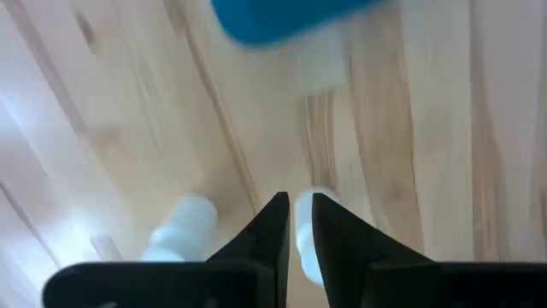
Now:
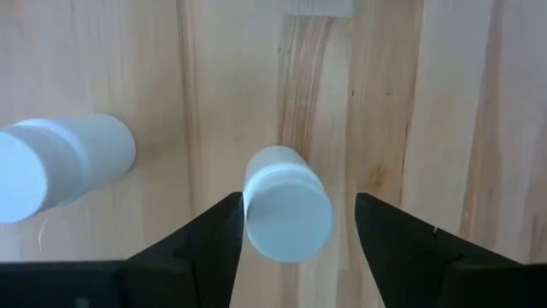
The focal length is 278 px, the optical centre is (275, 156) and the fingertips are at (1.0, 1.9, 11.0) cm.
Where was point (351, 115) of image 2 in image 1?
[363, 155]
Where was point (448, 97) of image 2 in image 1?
[442, 121]
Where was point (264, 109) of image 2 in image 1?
[296, 165]
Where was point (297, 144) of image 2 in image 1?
[326, 182]
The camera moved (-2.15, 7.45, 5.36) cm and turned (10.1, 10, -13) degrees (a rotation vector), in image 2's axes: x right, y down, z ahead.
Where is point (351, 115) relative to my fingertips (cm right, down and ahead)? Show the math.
Match in image 1: (363, 155)
Lens distortion: small
Without the rotation = (363, 155) rotated by (-10.1, -10, 13) degrees = (306, 217)
Disparity in y = 217 - 115 = 102 px
Pixels from centre = 217 - 156 = 61 px
Depth = (focal length × move down - pixels from centre × move ahead) / disparity = (278 × 7.45 - 61 × 5.36) / 102 = (2071.1 - 326.96) / 102 = 1744.14 / 102 = 17.1 cm
Right of the camera = (x - centre x) × depth / focal length = (351 - 275) × 17.1 / 278 = 4.7 cm
Down from the camera = (y - centre y) × depth / focal length = (115 - 156) × 17.1 / 278 = -2.5 cm
Offset = (right, down, depth) - fingertips = (4.7, -2.5, 17.1) - (1.0, 1.9, 11.0) = (3.7, -4.4, 6.1) cm
Between the fingers? no
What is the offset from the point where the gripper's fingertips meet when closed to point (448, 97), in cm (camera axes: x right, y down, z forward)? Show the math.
Match in image 1: (442, 121)
Lens distortion: small
Without the rotation = (442, 121) rotated by (-10.1, -10, 13) degrees = (380, 201)
Disparity in y = 201 - 97 = 104 px
Pixels from centre = 201 - 156 = 45 px
Depth = (focal length × move down - pixels from centre × move ahead) / disparity = (278 × 7.45 - 45 × 5.36) / 104 = (2071.1 - 241.2) / 104 = 1829.9 / 104 = 17.6 cm
Right of the camera ≈ 11.1 cm
Down from the camera ≈ -3.8 cm
Offset = (right, down, depth) - fingertips = (11.1, -3.8, 17.6) - (1.0, 1.9, 11.0) = (10.1, -5.7, 6.6) cm
Between the fingers? no
